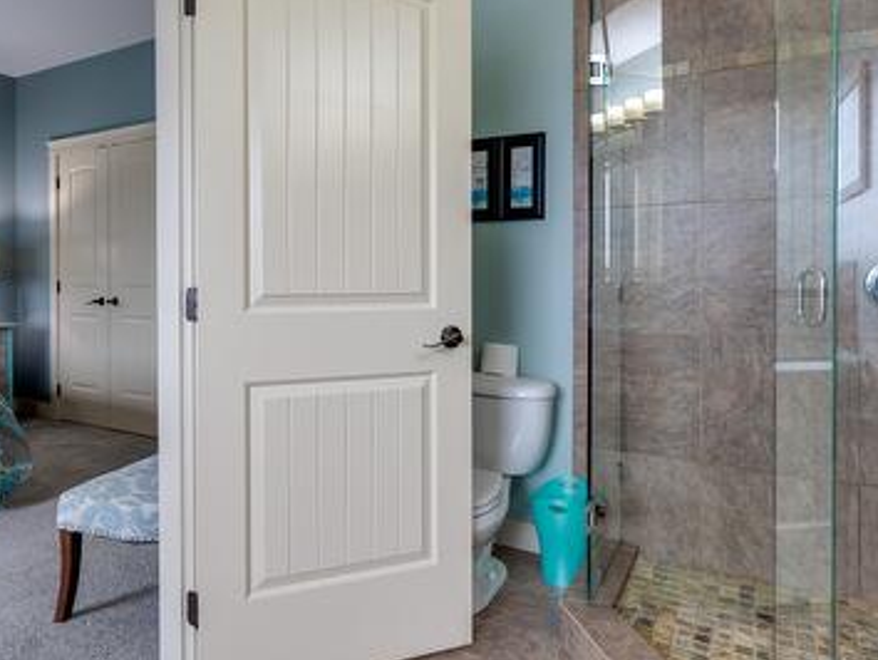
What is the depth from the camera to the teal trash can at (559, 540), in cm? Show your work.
Opposite edges: (555, 476), (566, 589)
Actual size across the line of sight ≈ 36.8 cm
Size in pixels = √((566 − 555)² + (589 − 476)²) = 114 px
Focal length ≈ 640 px
Depth = focal length × actual size ÷ size in pixels = 640 × 36.8 ÷ 114 = 206.6 cm
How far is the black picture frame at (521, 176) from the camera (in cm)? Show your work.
Opposite edges: (524, 133), (524, 220)
Actual size across the line of sight ≈ 32.4 cm
Size in pixels = 220 − 133 = 87 px
Depth = focal length × actual size ÷ size in pixels = 640 × 32.4 ÷ 87 = 238.3 cm
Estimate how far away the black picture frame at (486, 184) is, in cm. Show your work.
Opposite edges: (486, 137), (486, 221)
Actual size across the line of sight ≈ 32.6 cm
Size in pixels = 221 − 137 = 84 px
Depth = focal length × actual size ÷ size in pixels = 640 × 32.6 ÷ 84 = 248.4 cm
